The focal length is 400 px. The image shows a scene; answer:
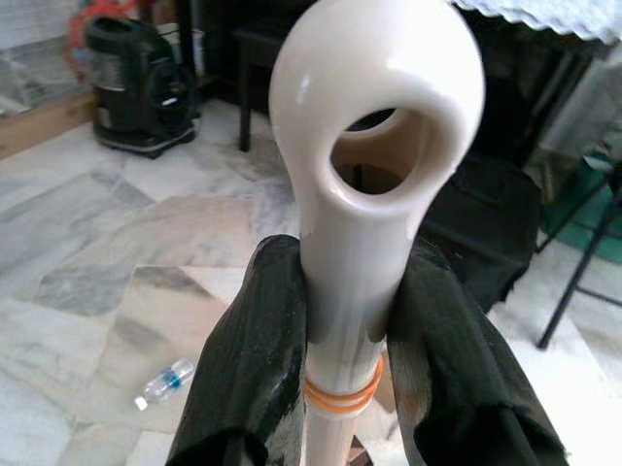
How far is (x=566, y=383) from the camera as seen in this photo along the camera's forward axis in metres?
0.96

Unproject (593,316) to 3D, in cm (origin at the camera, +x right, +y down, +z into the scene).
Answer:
(81.0, 25.1, 114.3)

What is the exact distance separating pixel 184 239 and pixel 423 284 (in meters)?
1.10

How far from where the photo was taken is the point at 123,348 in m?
0.86

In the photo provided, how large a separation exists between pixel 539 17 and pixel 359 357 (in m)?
1.19

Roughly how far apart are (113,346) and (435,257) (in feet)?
3.05

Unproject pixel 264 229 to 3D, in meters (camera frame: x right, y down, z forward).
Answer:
(-0.148, -0.004, 1.183)

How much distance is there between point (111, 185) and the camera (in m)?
1.22

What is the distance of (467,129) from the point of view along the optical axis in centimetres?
6.5

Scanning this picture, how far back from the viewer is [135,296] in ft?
3.11

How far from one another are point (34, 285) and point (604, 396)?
1.39 metres

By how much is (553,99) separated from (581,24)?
0.23 meters

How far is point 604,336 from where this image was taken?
1097 millimetres

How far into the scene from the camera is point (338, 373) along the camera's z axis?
0.328 ft

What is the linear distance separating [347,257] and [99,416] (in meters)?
0.88

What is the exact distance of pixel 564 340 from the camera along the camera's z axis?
1065 millimetres

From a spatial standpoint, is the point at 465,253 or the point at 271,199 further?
the point at 271,199

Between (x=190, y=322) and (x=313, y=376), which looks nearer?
(x=313, y=376)

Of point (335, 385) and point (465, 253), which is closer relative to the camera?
point (335, 385)

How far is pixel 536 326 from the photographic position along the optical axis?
3.549 ft

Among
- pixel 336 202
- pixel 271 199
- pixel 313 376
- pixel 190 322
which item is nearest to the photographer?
pixel 336 202

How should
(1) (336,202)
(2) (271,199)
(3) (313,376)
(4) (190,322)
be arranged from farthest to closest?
1. (2) (271,199)
2. (4) (190,322)
3. (3) (313,376)
4. (1) (336,202)

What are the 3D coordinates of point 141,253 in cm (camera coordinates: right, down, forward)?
(-45.7, 6.1, 104.2)
